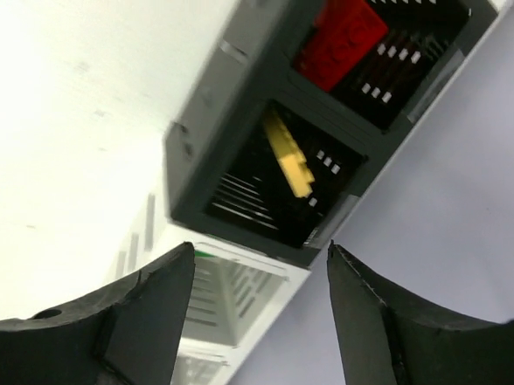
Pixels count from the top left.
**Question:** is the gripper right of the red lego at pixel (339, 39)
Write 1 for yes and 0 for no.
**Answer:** 0

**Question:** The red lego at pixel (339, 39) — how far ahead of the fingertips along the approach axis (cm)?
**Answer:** About 16.3cm along the axis.

